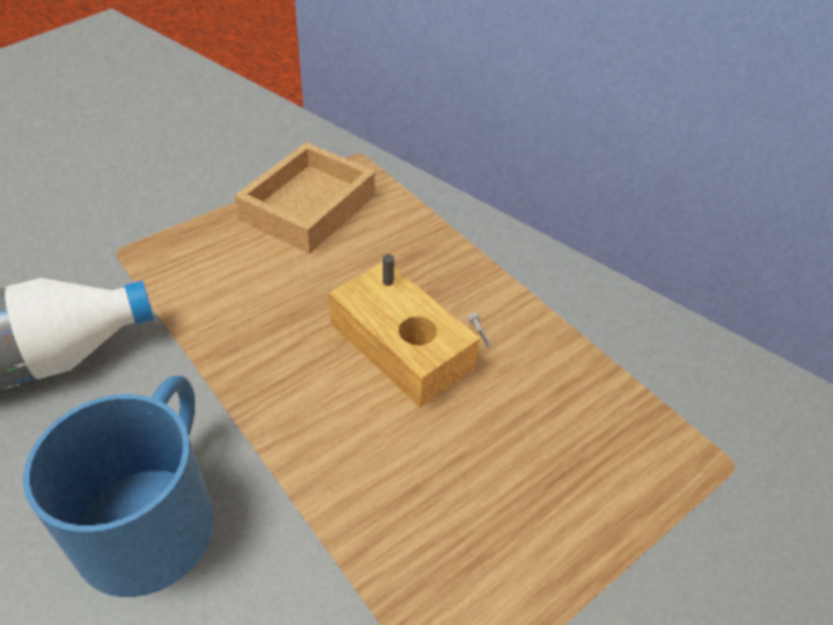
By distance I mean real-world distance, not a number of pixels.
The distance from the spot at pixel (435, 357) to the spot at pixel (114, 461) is 21.4 cm.
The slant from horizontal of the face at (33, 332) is 49 deg.
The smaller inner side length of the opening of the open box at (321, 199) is 6.5 cm.
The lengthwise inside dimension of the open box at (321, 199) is 8.5 cm.
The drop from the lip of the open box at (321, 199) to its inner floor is 2.0 cm.
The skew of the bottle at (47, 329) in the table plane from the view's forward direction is 63 deg.
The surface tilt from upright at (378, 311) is 90 deg.
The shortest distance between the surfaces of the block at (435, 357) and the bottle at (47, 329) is 12.6 cm.
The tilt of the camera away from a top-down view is 43 deg.
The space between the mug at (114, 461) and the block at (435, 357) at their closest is 12.3 cm.
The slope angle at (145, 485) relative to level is 0 deg.
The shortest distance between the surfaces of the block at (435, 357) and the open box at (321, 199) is 7.5 cm.
